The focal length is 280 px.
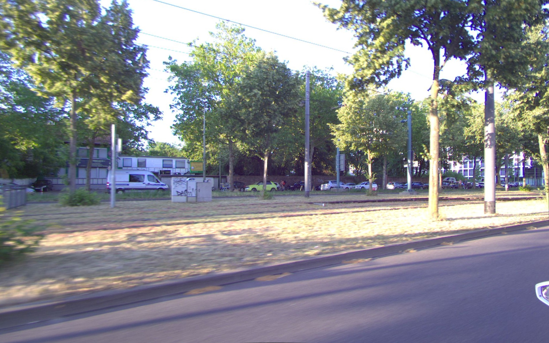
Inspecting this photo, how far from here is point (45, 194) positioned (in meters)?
20.1

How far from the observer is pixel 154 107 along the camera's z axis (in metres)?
26.2

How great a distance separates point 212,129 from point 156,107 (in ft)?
18.0

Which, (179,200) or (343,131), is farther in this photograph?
(343,131)

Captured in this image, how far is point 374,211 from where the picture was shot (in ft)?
36.7

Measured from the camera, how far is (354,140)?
77.1 feet

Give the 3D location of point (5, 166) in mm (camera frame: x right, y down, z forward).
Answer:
(-29695, -720, 30822)

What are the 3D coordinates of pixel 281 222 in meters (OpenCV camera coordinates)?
(0.13, 1.38, 8.20)

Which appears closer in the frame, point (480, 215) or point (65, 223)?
point (65, 223)

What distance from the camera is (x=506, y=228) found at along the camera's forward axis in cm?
809

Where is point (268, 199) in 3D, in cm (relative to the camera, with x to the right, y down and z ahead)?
(-48, 147, 1665)

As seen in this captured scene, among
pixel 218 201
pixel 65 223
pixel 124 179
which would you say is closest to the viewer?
pixel 65 223

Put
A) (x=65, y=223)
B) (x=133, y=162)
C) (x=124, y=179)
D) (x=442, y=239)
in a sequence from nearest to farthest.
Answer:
(x=442, y=239), (x=65, y=223), (x=124, y=179), (x=133, y=162)

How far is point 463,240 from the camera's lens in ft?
21.6

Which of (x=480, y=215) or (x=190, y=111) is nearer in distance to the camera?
(x=480, y=215)

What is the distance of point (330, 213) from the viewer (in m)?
10.3

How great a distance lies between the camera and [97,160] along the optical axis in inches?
1672

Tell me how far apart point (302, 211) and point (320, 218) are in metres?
1.64

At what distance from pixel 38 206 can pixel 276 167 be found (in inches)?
1773

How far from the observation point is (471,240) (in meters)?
6.58

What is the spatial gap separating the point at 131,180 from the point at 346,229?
1043 inches

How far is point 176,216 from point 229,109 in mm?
9044

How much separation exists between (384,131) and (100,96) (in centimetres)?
2192
